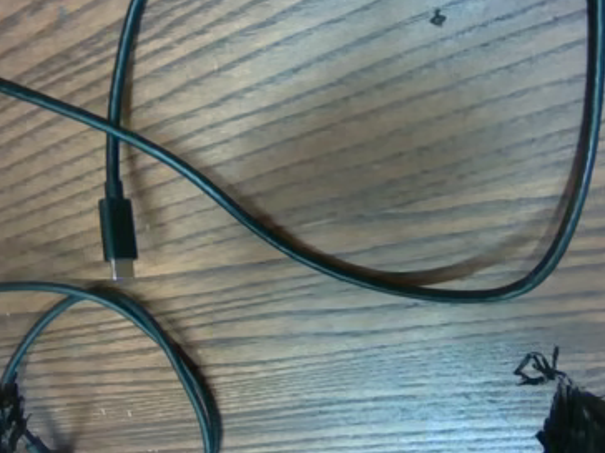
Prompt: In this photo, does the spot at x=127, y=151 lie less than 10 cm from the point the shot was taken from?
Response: No

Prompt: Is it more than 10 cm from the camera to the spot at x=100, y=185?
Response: Yes

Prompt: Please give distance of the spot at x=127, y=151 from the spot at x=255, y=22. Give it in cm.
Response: 7.0 cm

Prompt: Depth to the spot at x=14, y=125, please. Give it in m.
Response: 0.214 m

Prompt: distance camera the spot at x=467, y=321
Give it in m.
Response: 0.200 m

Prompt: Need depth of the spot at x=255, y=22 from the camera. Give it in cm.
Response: 18.7 cm

